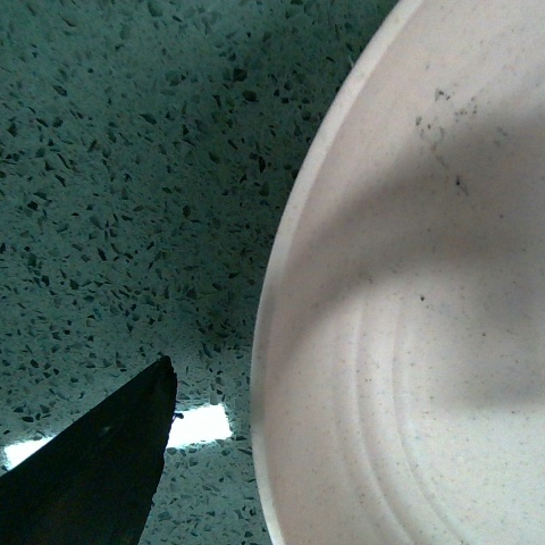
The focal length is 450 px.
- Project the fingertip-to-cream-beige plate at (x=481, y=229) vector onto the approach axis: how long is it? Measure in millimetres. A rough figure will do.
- 18 mm
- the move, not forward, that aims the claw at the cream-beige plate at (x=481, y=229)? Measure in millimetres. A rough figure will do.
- right by 28 mm / up by 27 mm
